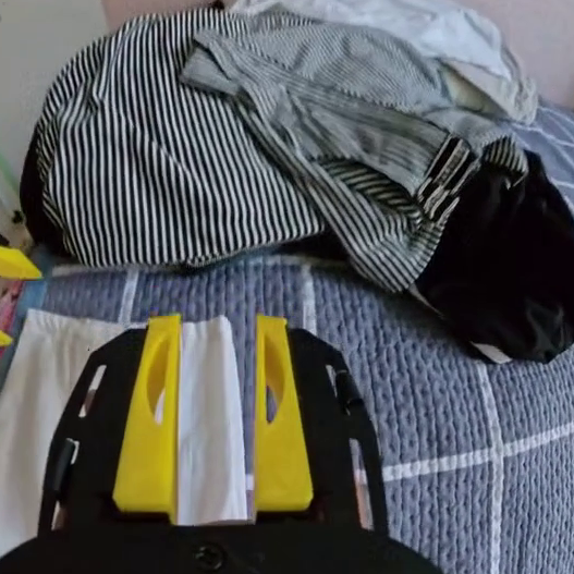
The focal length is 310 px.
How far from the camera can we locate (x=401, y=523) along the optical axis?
169mm

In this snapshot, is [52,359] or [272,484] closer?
[272,484]

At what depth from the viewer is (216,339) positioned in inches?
8.31

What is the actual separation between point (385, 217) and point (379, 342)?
0.095 metres

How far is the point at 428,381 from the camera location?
223mm

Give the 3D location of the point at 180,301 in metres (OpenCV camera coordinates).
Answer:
(-0.086, 0.010, 0.237)

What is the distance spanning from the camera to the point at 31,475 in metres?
0.140

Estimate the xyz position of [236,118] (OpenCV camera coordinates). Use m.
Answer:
(-0.035, -0.134, 0.222)

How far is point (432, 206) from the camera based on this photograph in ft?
0.715

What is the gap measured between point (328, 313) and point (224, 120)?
0.171 meters

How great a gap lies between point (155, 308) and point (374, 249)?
7.04 inches

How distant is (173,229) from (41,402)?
0.167 metres

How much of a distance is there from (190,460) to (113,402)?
125 millimetres

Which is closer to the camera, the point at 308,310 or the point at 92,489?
the point at 92,489

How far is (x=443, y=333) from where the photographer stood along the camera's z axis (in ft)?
0.809

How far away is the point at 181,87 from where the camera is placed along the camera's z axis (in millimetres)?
214

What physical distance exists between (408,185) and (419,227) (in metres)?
0.039

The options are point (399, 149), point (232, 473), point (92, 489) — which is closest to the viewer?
point (92, 489)

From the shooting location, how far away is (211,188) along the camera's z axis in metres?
0.206

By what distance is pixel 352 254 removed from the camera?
22.9 cm

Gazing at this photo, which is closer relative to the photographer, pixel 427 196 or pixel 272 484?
pixel 272 484

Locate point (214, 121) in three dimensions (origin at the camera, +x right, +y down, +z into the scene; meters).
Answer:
(-0.052, -0.129, 0.216)

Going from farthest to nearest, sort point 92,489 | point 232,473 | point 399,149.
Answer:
1. point 399,149
2. point 232,473
3. point 92,489
